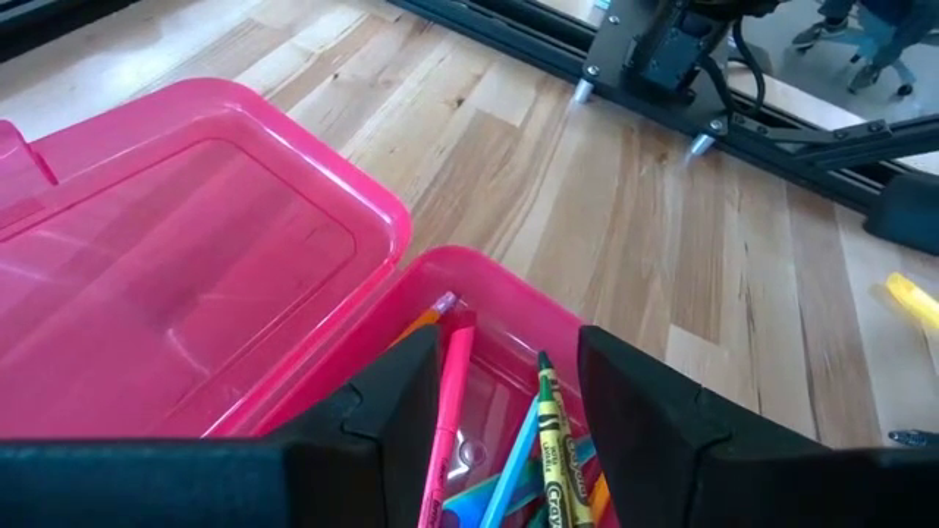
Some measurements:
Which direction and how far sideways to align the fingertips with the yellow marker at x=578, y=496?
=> 33 mm to the right
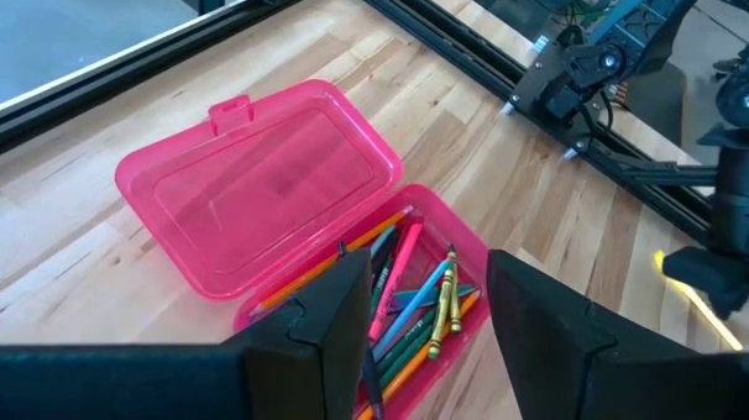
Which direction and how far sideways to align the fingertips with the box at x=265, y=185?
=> 137 mm to the left
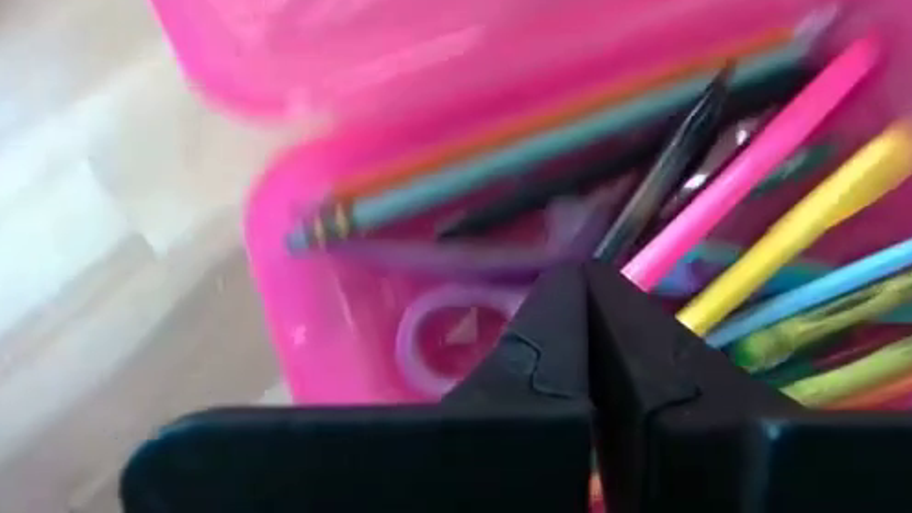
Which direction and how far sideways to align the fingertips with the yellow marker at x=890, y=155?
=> 100 mm to the right
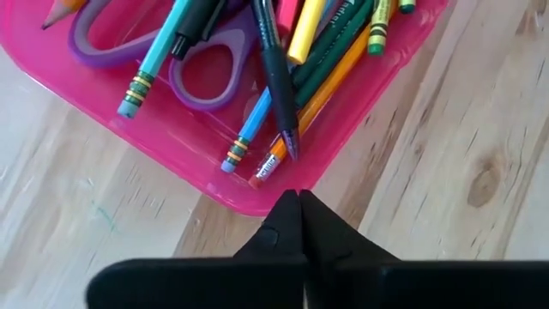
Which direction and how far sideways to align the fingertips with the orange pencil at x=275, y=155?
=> 10 mm to the left
